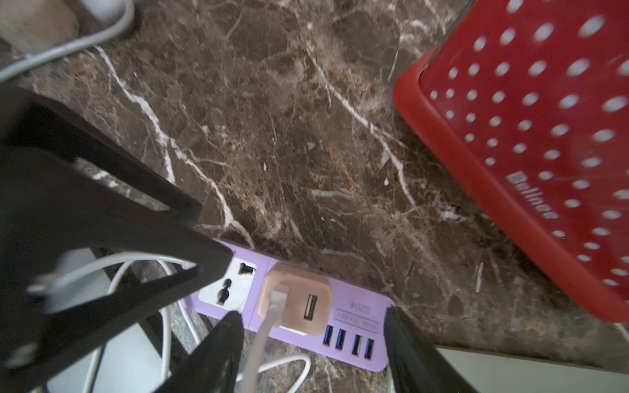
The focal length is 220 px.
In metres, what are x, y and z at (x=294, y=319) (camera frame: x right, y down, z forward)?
(-0.010, 0.064, 0.120)

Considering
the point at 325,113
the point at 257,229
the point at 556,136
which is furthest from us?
the point at 325,113

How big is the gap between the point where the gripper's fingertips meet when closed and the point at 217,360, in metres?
0.04

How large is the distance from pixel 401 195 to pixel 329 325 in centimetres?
13.0

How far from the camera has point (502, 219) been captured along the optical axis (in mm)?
194

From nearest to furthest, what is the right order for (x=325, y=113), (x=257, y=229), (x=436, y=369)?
1. (x=436, y=369)
2. (x=257, y=229)
3. (x=325, y=113)

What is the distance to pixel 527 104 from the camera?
0.14 meters

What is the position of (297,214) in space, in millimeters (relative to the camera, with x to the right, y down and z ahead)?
(-15, 17, 208)

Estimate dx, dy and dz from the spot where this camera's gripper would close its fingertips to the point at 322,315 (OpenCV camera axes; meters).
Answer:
(0.004, 0.012, 0.027)

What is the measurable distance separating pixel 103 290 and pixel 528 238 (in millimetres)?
350

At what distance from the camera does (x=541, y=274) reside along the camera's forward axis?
0.21m

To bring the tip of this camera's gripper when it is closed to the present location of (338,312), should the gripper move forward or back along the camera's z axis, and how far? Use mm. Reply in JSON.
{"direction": "forward", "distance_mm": 69}

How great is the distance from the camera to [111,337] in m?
0.08

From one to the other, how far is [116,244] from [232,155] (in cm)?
16.1

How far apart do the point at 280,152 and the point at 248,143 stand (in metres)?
0.03

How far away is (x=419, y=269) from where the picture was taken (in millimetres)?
205

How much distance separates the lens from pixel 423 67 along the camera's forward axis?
20.0 centimetres

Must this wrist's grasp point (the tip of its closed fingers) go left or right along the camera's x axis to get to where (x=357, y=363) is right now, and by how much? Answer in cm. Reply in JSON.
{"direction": "right", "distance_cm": 3.1}

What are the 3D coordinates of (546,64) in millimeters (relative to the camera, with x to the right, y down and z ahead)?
(129, -67, 121)

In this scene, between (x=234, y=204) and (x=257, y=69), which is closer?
(x=234, y=204)

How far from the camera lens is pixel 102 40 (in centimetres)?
22.7

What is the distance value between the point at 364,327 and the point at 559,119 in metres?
0.17

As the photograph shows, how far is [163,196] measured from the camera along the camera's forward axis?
0.409 ft

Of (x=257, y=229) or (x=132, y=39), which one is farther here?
(x=132, y=39)

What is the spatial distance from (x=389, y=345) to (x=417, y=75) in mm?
202

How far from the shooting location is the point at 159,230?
0.247 ft

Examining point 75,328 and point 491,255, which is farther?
point 491,255
